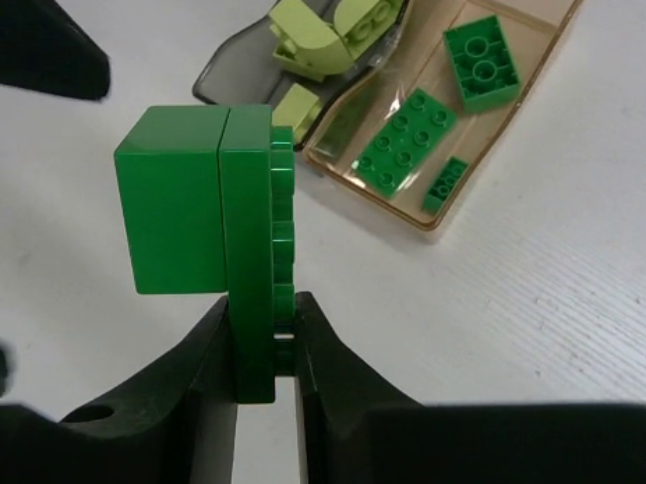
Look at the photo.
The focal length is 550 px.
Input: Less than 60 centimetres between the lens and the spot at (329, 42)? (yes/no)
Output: yes
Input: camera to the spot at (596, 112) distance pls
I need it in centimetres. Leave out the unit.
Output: 32.0
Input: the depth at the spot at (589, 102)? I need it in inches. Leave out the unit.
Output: 12.7
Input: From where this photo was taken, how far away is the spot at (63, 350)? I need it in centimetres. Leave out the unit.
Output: 37.5
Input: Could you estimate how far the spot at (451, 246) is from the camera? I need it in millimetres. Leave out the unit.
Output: 325
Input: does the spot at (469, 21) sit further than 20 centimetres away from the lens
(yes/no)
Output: yes
